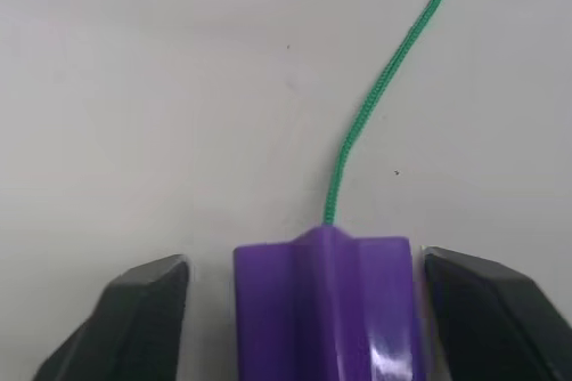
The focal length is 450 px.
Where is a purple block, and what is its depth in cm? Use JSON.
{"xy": [328, 326], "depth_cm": 6.9}
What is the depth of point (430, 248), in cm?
9.5
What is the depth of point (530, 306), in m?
0.067
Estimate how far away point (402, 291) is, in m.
0.078
